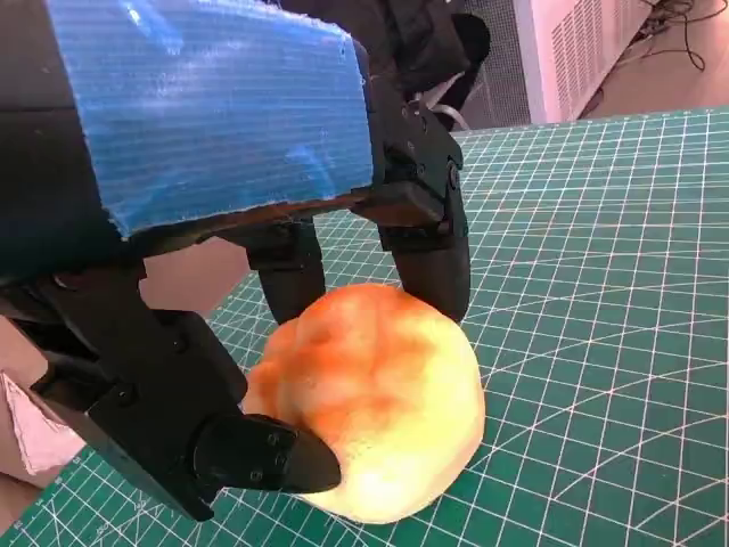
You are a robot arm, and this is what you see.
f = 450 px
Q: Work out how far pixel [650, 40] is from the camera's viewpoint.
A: Around 70.7 inches.
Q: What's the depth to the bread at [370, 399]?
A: Around 4.9 inches.
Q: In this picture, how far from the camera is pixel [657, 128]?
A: Around 9.6 inches.
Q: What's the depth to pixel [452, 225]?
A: Around 4.9 inches.
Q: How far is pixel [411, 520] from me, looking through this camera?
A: Around 5.2 inches.
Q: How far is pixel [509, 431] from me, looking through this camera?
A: Around 5.6 inches.
